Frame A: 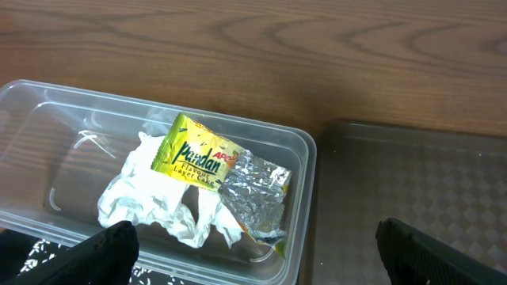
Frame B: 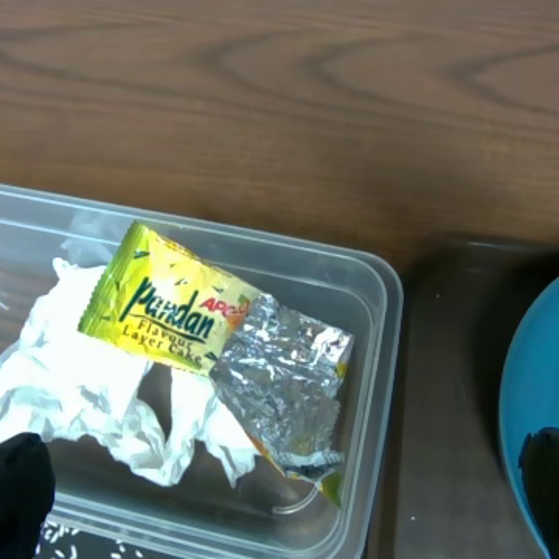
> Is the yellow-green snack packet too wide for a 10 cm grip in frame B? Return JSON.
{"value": false}
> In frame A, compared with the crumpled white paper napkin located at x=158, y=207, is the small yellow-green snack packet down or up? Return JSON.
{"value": "up"}
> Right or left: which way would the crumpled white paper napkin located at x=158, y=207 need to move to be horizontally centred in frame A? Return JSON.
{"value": "right"}
